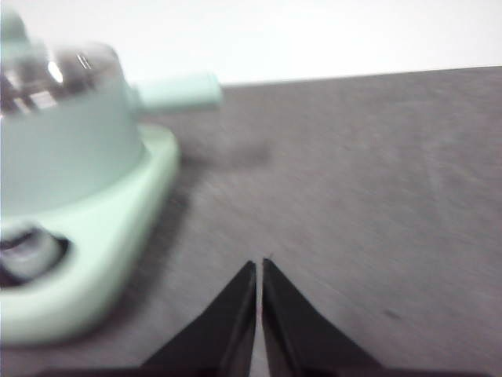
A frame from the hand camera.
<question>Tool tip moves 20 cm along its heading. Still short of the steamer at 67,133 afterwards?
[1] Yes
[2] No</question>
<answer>2</answer>
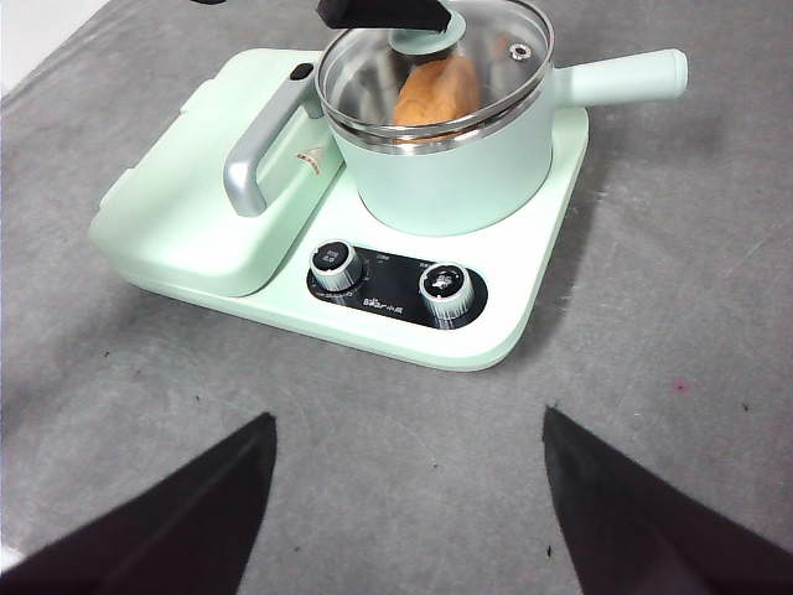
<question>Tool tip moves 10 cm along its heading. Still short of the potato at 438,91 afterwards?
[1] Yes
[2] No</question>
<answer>1</answer>
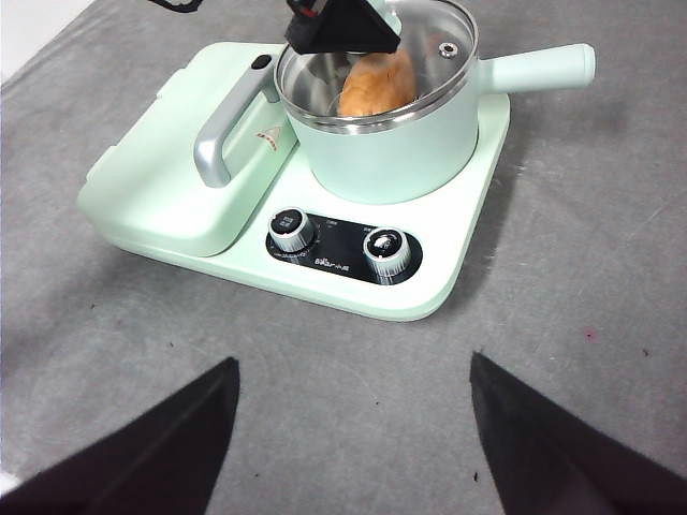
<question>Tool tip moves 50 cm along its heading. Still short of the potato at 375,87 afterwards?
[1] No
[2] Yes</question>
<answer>1</answer>
